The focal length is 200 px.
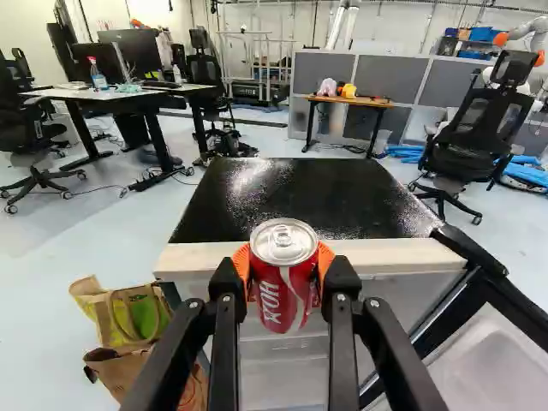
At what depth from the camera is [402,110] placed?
2757 millimetres

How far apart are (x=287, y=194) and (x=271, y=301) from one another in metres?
0.268

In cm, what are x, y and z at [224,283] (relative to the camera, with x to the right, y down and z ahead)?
(-3.7, 4.4, 13.1)

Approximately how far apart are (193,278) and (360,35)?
803.8cm

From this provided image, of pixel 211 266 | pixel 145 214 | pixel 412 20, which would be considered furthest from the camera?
pixel 412 20

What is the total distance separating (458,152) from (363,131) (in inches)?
63.24

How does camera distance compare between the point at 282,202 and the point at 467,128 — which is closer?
the point at 282,202

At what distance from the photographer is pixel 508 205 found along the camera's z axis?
197.0 cm

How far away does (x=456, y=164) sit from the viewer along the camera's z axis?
5.048 ft

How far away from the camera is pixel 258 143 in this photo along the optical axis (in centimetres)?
314.5

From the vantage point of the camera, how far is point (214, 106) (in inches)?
105.79

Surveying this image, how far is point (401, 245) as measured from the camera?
310mm

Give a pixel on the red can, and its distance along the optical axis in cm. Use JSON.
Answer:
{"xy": [288, 295], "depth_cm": 17.2}

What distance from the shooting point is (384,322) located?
0.110 meters

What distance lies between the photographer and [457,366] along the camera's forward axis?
11.14 inches

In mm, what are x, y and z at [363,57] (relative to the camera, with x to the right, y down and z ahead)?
(993, -1932, 2490)

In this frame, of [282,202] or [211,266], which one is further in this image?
[282,202]

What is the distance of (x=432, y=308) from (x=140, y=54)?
8.444 ft
